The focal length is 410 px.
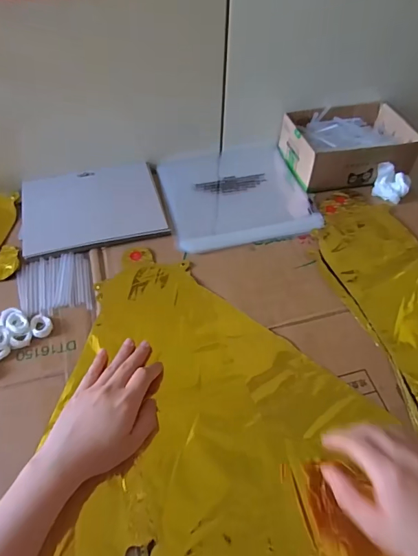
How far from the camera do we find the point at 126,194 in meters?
0.653

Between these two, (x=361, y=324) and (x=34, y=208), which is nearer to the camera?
(x=361, y=324)

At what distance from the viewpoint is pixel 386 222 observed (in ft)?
1.973

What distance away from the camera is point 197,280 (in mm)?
526

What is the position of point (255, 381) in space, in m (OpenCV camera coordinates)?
(0.050, 0.111, 0.437)

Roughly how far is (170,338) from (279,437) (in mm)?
158

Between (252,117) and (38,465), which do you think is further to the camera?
(252,117)

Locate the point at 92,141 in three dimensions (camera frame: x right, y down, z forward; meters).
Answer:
(-0.193, -0.226, 0.676)

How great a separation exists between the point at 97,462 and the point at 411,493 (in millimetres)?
250

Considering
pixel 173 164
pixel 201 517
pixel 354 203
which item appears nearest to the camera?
pixel 201 517

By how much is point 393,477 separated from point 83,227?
1.592ft

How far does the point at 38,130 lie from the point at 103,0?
21.5cm

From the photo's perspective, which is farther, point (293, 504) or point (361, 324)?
point (361, 324)

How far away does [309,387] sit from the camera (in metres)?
0.436

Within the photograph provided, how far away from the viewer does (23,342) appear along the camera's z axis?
0.457m

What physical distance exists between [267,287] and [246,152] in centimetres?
29.4

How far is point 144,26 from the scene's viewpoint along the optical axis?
2.107 ft

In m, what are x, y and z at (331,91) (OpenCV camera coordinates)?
(0.198, -0.302, 0.659)

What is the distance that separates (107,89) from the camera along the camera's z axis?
66.0cm

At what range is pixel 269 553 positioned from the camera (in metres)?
0.350

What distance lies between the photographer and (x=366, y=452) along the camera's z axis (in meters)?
0.313

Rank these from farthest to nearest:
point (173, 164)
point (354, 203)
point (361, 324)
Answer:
point (173, 164), point (354, 203), point (361, 324)

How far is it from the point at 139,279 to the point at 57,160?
28.7 centimetres
